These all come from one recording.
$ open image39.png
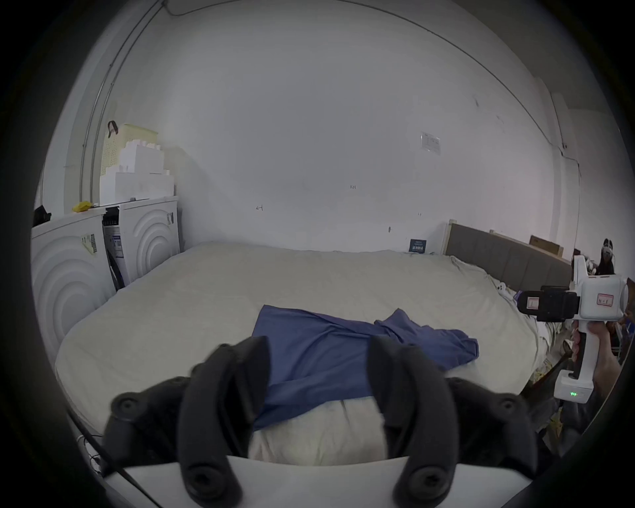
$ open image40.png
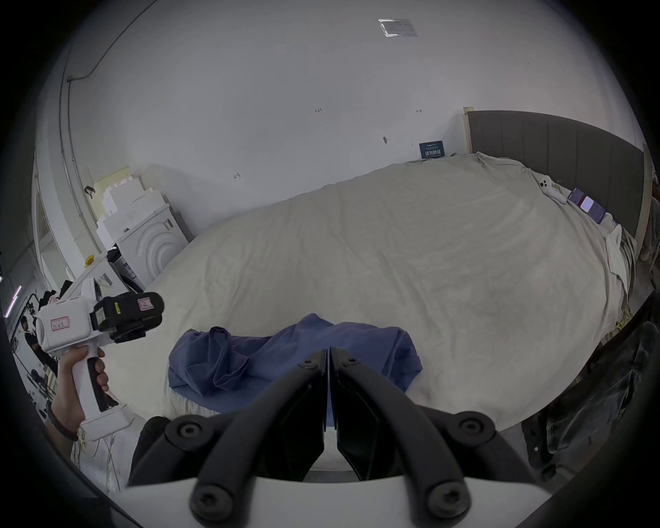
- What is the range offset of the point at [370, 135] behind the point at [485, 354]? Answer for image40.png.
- 32.4 inches behind.
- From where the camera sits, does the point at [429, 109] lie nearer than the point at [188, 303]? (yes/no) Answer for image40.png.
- No
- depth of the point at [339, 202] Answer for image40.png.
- 29.6 inches from the camera.
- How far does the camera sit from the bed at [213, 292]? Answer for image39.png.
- About 23.5 inches.
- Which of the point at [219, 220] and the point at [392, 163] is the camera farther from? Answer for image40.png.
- I think the point at [219, 220].
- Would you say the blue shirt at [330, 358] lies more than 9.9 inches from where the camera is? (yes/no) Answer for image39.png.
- Yes
